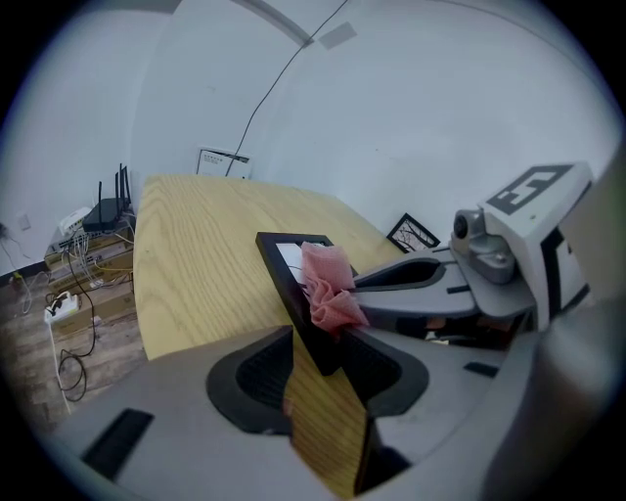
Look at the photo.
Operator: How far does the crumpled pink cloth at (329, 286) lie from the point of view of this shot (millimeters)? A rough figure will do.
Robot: 119 mm.
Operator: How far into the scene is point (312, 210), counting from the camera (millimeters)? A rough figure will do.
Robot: 343 mm.
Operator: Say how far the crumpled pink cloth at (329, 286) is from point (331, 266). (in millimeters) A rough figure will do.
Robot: 16 mm.
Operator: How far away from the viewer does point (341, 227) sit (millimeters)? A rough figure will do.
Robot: 346 mm.
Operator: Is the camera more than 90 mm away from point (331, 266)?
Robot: Yes.
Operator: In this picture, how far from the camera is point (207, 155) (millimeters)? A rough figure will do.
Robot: 582 mm.
